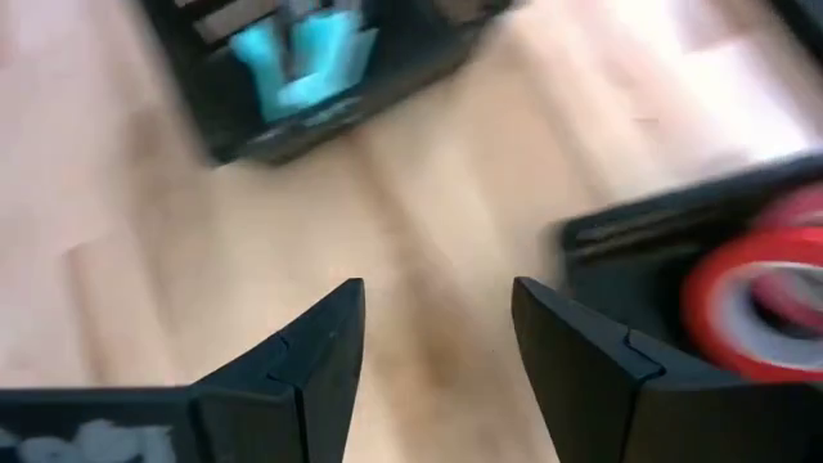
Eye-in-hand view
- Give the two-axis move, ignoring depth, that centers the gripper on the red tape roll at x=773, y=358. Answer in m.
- 0.134 m right, 0.050 m down
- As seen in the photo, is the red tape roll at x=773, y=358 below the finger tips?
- yes
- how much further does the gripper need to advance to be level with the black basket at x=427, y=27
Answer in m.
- 0.166 m
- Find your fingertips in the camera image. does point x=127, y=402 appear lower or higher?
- lower
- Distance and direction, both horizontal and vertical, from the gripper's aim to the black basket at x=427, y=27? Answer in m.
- 0.001 m left, 0.079 m up
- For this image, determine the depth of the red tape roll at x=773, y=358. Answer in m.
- 0.165 m
